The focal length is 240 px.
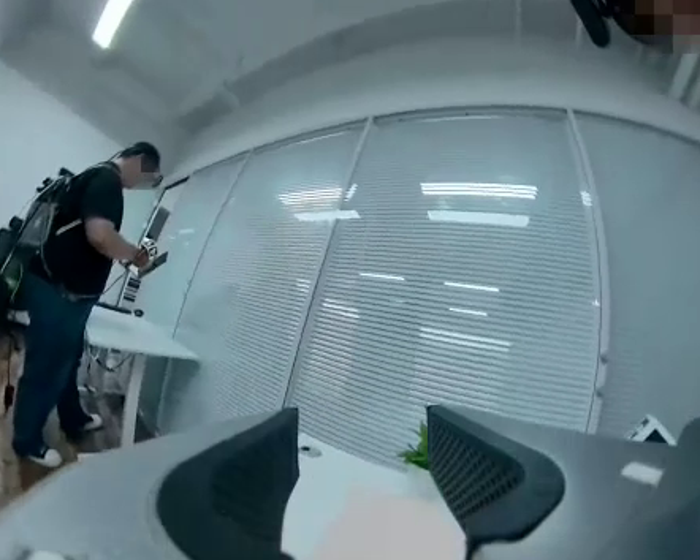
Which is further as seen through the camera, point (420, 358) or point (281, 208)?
point (281, 208)

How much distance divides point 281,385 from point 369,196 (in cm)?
95.3

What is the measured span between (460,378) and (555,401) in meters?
0.314

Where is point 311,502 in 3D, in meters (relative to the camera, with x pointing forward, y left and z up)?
(0.357, 0.082, -0.433)

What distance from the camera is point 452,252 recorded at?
854 millimetres

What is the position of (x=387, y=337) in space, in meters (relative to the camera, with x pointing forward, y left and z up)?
(0.842, -0.134, -0.210)

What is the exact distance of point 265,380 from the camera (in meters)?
0.998

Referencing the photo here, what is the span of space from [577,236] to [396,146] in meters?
0.962

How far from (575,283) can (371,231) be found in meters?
0.819

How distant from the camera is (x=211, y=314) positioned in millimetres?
1335

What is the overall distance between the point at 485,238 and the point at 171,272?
7.330 ft

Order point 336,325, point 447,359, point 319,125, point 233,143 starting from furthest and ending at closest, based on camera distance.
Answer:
1. point 233,143
2. point 319,125
3. point 336,325
4. point 447,359

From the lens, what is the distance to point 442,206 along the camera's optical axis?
944mm

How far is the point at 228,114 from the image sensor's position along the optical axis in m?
2.765

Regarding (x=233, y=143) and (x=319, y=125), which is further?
(x=233, y=143)

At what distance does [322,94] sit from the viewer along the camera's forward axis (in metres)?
1.794

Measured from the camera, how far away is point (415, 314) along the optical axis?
82.8cm

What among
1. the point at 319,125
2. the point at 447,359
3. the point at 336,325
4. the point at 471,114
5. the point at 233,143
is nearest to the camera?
the point at 447,359

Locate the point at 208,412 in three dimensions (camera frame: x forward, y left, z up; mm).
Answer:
(1102, 788, -714)

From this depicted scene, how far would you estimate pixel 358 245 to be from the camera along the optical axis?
104.2cm

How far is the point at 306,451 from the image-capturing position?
0.572 meters

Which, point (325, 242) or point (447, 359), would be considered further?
point (325, 242)

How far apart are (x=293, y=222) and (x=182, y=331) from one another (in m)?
1.067
